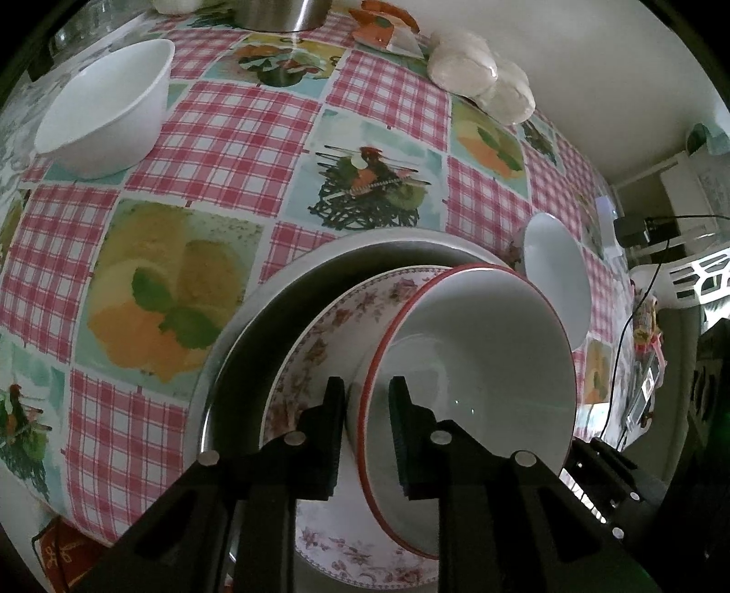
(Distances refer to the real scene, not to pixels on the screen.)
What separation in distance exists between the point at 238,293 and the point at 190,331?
3.7 centimetres

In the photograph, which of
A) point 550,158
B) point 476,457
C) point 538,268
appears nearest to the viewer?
point 476,457

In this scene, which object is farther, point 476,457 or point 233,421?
point 233,421

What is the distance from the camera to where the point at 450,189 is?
0.219 metres

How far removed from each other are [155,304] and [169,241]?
0.040 metres

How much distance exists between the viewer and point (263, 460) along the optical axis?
69 millimetres

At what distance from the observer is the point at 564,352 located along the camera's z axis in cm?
11.2

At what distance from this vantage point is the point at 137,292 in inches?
5.05

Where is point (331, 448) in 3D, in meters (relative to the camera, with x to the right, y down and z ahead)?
(-0.010, 0.041, 0.077)

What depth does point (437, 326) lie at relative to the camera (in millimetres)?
134

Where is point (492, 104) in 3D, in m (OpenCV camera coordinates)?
(0.160, -0.259, 0.248)

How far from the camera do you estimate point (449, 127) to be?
237mm

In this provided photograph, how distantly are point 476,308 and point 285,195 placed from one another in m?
0.137

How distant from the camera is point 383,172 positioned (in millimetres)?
199

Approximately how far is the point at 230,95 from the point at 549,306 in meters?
0.272

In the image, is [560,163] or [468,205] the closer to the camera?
[468,205]

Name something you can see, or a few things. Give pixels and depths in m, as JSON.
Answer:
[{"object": "red-rimmed bowl", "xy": [475, 347], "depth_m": 0.138}]

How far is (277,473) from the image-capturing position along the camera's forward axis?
64mm
